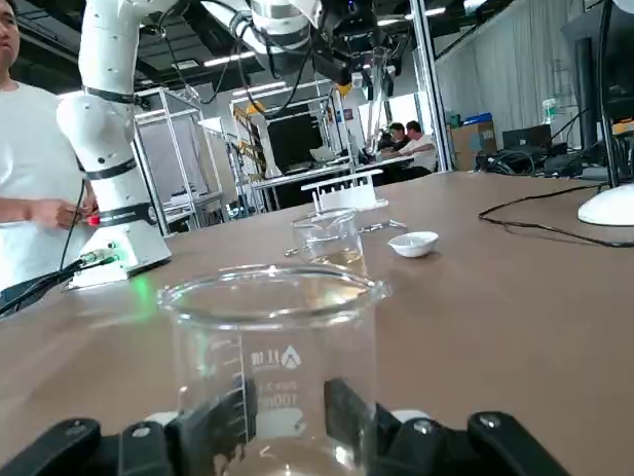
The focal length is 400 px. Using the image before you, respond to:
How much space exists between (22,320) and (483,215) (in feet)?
2.78

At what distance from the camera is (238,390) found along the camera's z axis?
10.5cm

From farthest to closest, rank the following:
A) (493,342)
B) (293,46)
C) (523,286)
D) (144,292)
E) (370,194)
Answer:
(370,194) > (144,292) > (293,46) > (523,286) > (493,342)

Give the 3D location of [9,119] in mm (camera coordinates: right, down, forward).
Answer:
(-897, -345, 1155)

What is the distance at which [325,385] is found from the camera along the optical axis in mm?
107

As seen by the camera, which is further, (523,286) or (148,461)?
(523,286)

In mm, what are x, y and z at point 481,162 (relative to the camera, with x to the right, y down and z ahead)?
(563, -257, 1362)

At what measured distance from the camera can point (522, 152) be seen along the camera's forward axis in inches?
46.08

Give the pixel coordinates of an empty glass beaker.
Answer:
(274,341)

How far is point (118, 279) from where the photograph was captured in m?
0.87

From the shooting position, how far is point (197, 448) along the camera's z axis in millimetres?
95

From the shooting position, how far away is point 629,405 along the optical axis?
210mm

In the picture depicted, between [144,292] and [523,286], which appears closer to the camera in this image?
[523,286]

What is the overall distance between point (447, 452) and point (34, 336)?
676 millimetres

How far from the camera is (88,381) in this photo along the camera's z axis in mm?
388

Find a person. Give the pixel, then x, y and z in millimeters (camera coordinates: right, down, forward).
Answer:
(23, 187), at (-856, -147, 1151)

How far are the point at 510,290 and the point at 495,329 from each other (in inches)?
3.22

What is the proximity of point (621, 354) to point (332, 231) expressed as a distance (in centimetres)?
26.1

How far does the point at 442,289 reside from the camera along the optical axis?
42.3cm
